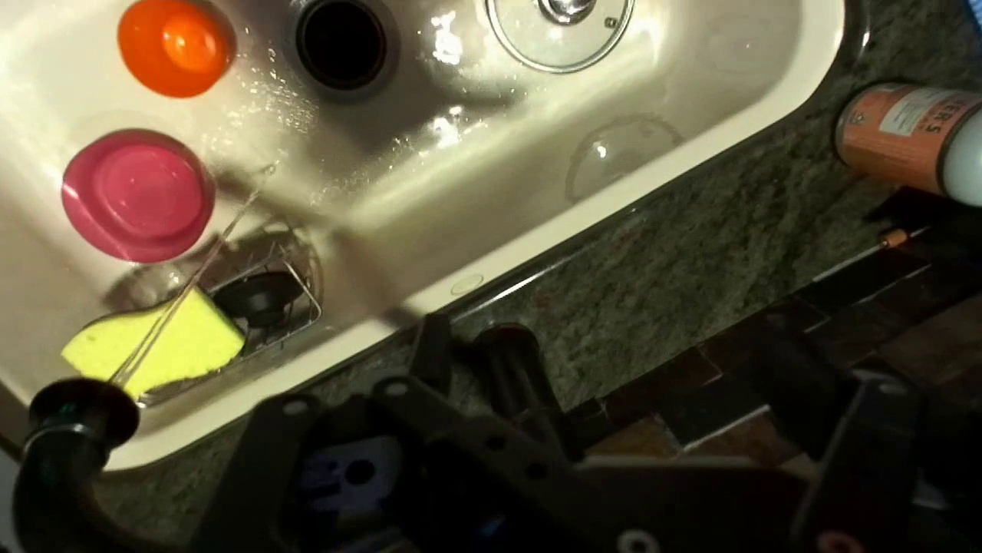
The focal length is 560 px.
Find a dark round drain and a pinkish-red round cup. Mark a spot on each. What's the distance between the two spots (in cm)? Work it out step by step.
Dark round drain: at (342, 47), depth ≈ 56.0 cm
Pinkish-red round cup: at (137, 196), depth ≈ 56.4 cm
Gap across the image ≈ 25.3 cm
Depth gap = 56.4 - 56.0 = 0.4 cm
Distance = sqrt(gap across the image^2 + depth gap^2) = sqrt(25.3^2 + 0.4^2) = 25.3 cm
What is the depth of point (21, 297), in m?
0.48
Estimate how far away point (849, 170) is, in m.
0.46
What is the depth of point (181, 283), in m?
0.61
